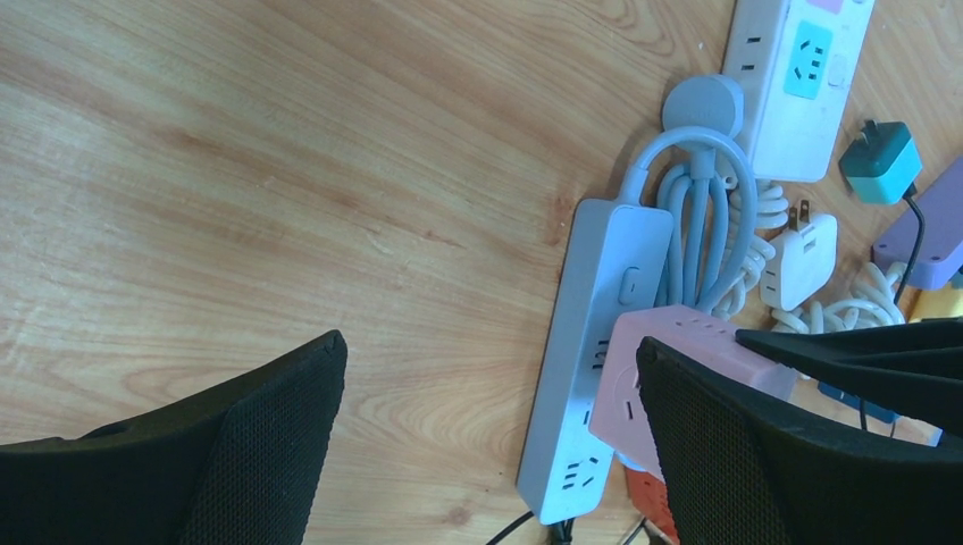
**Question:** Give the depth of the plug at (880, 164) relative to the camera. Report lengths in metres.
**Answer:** 0.331 m

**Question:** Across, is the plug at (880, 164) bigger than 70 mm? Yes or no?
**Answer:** no

